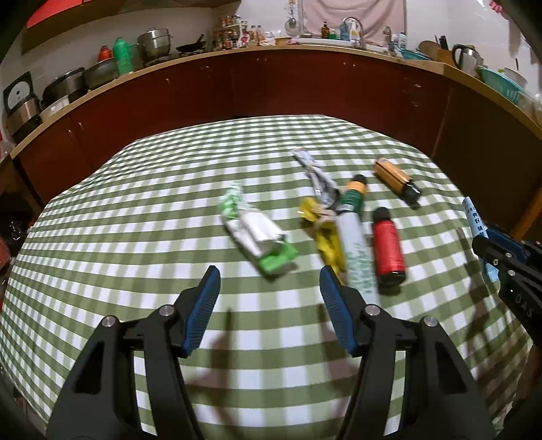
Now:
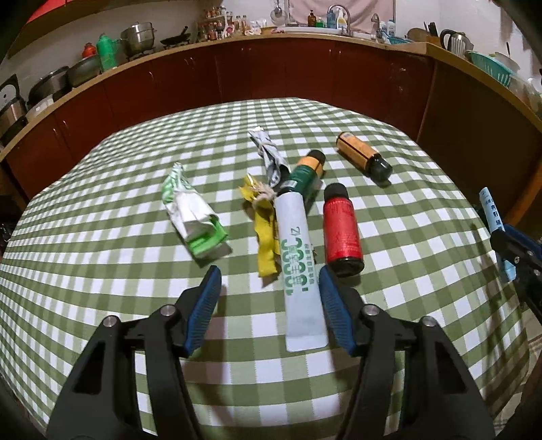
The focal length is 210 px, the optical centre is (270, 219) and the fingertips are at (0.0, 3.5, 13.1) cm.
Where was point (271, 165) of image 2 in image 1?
[323, 188]
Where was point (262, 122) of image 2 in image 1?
[297, 140]
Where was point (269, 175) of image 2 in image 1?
[322, 197]
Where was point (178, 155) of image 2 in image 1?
[221, 169]
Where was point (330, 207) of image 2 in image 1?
[379, 229]
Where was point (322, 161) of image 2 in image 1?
[365, 185]
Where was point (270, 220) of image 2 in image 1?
[330, 239]
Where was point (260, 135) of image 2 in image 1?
[303, 155]
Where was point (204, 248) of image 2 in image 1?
[275, 265]
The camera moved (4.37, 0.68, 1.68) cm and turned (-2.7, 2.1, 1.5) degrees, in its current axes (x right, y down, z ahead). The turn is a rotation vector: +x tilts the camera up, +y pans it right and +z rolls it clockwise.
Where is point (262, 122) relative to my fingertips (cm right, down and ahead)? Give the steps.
Same point in image 1: (297, 140)
Lens distortion: too large to triangulate
Depth by eye ≈ 31.4 cm
Right of the camera ≈ -1.4 cm
Down from the camera ≈ -15.7 cm
From the fingertips = (right, down, depth) − fingertips = (-1.4, -15.7, 31.4) − (0.0, 3.5, 13.1) = (-1.4, -19.2, 18.3) cm
Between the fingers? no
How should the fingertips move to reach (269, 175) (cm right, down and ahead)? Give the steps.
Same point in image 1: (322, 197)
Lens distortion: small
With the camera's turn undone = (322, 197) rotated by (2.7, -2.1, -1.5) degrees = (313, 186)
Disparity in x = 313 − 269 = 44 px
Pixels from centre = 313 − 270 = 43 px
Depth = (focal length × move right − pixels from centre × move ahead) ÷ disparity = (210 × 4.37 − 43 × 1.68) ÷ 44 = (917.7 − 72.24) ÷ 44 = 845.46 ÷ 44 = 19.2 cm
Right of the camera = (x − centre x) × depth ÷ focal length = (269 − 270) × 19.2 ÷ 210 = -0.1 cm
Down from the camera = (y − centre y) × depth ÷ focal length = (175 − 219) × 19.2 ÷ 210 = -4.0 cm
From the fingertips = (right, down, depth) − fingertips = (-0.1, -4.0, 19.2) − (0.0, 3.5, 13.1) = (-0.1, -7.5, 6.1) cm
Between the fingers? no
